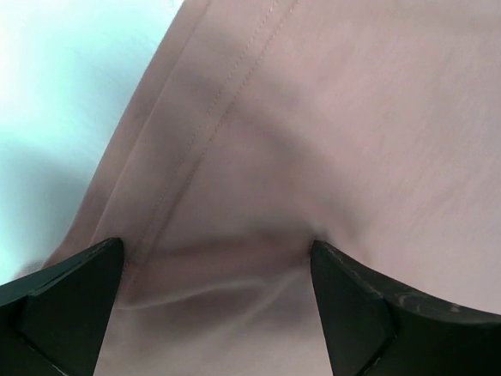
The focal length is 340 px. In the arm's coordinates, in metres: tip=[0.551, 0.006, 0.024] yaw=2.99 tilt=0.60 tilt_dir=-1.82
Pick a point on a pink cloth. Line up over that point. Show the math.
Pink cloth: pixel (286, 124)
Going straight down, the gripper lands at: (214, 247)
Offset right in the picture ≈ 0.030 m
Offset up in the picture ≈ 0.053 m
Picture right, in the arm's axes = (cos(yaw), sin(yaw)) = (cos(2.99), sin(2.99)) = (-0.989, 0.151)
Picture up, in the arm's axes = (-sin(yaw), cos(yaw)) = (-0.151, -0.989)
Move = offset right * picture right + offset up * picture up = 0.030 * (-0.989, 0.151) + 0.053 * (-0.151, -0.989) = (-0.038, -0.048) m
Goal = tip + move = (0.551, 0.006) + (-0.038, -0.048) = (0.513, -0.042) m
Distance to move = sqrt((-0.038)^2 + (-0.048)^2) = 0.061 m
Lined up before the move (within 0.02 m)? 0.061 >= 0.02, so no
